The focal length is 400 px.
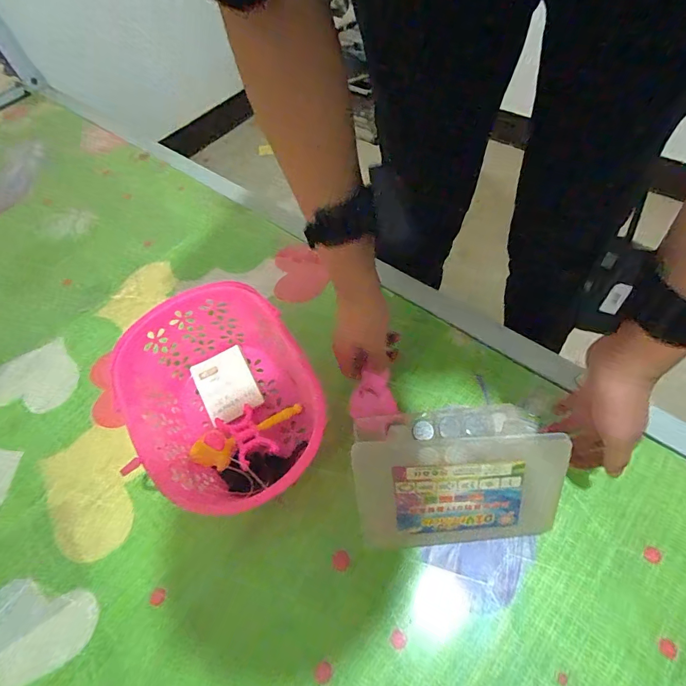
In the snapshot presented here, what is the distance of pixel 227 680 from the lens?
1.267 feet

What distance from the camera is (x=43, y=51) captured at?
3.637 ft

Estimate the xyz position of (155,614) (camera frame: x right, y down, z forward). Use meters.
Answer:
(-0.196, 0.284, 0.418)

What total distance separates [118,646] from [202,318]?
0.357 m

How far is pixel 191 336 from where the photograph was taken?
1.712 ft

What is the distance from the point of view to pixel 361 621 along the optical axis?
407mm

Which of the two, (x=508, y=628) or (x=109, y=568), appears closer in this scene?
(x=508, y=628)

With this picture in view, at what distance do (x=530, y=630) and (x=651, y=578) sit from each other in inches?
5.40

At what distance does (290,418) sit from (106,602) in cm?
27.0

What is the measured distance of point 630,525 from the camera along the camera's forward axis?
1.425 ft

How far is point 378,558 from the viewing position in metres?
0.434

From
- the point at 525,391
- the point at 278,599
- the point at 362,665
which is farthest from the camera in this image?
the point at 525,391

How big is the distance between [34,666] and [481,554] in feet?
1.523

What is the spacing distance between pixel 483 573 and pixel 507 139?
0.533 metres

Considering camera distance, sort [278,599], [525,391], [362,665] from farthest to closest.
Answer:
[525,391] > [278,599] > [362,665]

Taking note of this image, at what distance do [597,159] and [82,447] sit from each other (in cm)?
74.1

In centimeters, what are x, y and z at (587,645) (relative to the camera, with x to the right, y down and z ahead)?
(23.4, 29.0, 38.3)

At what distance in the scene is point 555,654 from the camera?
38.0cm

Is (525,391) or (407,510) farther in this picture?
(525,391)

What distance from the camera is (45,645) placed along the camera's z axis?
40.6 centimetres

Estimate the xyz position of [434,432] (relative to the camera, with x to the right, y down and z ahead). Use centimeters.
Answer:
(11.0, 10.8, 48.3)

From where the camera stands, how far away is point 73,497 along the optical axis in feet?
1.607

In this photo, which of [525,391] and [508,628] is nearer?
[508,628]
